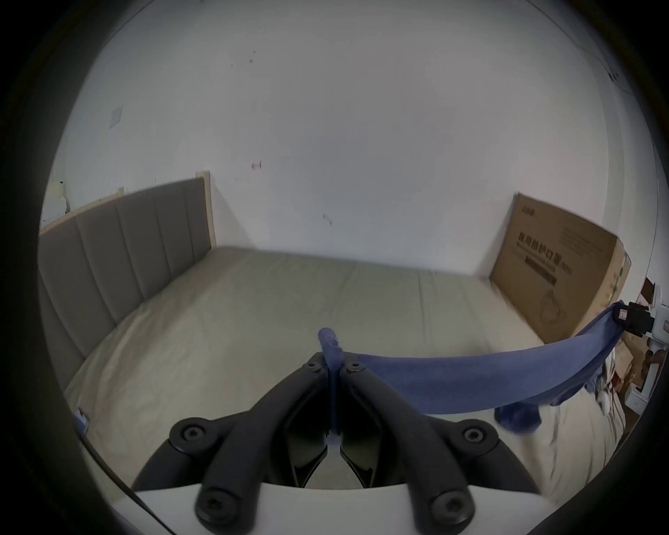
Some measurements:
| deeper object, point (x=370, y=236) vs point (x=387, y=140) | Point (x=370, y=236). |
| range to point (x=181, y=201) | 60 centimetres. |
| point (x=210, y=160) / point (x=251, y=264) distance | 56 centimetres. |
